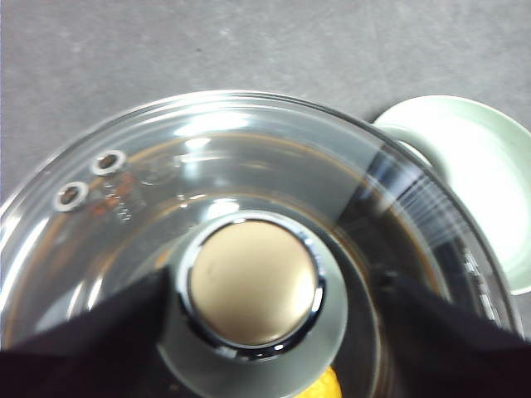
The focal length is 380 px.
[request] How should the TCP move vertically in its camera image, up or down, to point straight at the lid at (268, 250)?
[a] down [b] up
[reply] b
